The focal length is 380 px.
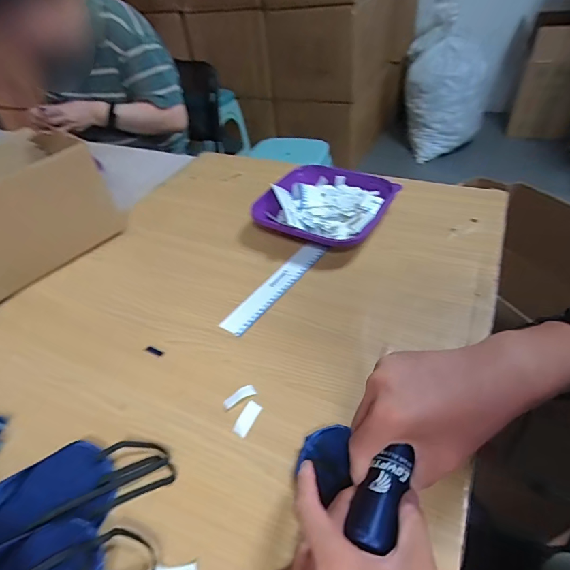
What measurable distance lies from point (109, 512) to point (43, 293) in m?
0.34

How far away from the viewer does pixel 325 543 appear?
0.757 ft

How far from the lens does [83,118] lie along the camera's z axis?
1.03 metres

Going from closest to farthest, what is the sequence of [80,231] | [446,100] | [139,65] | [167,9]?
[80,231], [139,65], [167,9], [446,100]

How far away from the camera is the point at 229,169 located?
0.77 meters

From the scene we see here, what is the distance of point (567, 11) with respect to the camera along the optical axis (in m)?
2.04

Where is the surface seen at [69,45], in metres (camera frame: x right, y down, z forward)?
(-0.584, -0.650, 1.041)

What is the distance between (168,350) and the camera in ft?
1.45

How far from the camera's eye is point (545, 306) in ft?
3.60

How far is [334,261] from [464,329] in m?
0.19

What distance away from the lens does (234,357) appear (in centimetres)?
43.0

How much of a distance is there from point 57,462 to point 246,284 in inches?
11.21

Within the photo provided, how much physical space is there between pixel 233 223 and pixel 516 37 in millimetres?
2106

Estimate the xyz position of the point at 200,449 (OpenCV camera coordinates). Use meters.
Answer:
(-0.079, 0.153, 0.354)

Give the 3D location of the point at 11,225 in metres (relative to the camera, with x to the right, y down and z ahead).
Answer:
(-0.358, -0.078, 0.499)

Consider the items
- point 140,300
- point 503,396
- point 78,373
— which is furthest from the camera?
point 140,300

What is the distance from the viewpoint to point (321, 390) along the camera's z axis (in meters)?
0.39

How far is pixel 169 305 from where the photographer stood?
1.636 feet

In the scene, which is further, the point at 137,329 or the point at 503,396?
the point at 137,329

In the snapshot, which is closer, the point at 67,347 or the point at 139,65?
the point at 67,347

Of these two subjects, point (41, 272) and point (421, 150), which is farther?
point (421, 150)

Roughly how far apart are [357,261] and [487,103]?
220.8 centimetres

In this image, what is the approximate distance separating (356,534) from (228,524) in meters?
0.11
